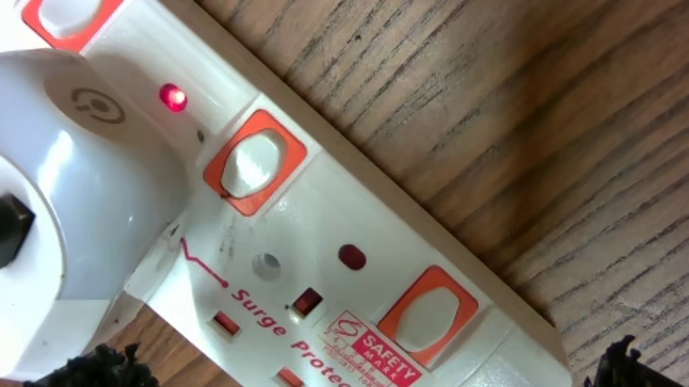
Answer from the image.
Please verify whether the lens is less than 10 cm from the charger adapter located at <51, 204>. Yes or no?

yes

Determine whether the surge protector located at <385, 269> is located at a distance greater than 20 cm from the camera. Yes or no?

no

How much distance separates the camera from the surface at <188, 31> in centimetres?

11.0

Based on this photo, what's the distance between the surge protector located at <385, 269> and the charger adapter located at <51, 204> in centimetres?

6.8

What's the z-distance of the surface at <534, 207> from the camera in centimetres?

12.0

